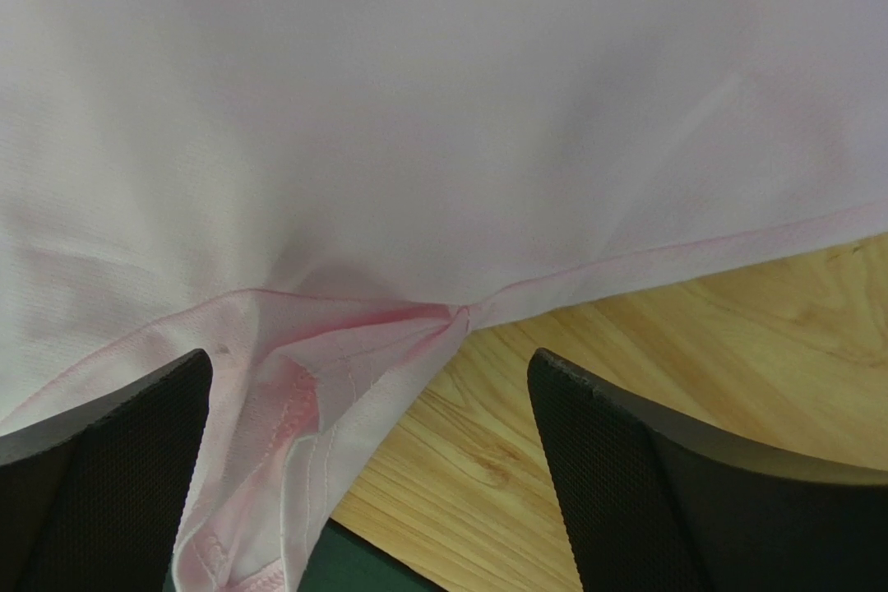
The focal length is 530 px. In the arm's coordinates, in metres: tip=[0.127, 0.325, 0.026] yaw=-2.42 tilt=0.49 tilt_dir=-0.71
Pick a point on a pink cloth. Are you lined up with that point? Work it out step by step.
Pink cloth: at (299, 186)
Where the gripper would land: (377, 329)
Error right in the image ≈ -0.021 m
Error up in the image ≈ 0.044 m
Image right, in the arm's axes = (cos(yaw), sin(yaw)) = (cos(-2.42), sin(-2.42)) = (-0.751, -0.661)
Image up, in the arm's axes = (-sin(yaw), cos(yaw)) = (0.661, -0.751)
Move = error right * image right + error up * image up = -0.021 * (-0.751, -0.661) + 0.044 * (0.661, -0.751) = (0.045, -0.019) m
New position = tip + move = (0.127, 0.325) + (0.045, -0.019) = (0.172, 0.306) m
Distance to move = sqrt(0.045^2 + (-0.019)^2) = 0.049 m
Lined up (within 0.02 m)? 0.049 >= 0.02, so no
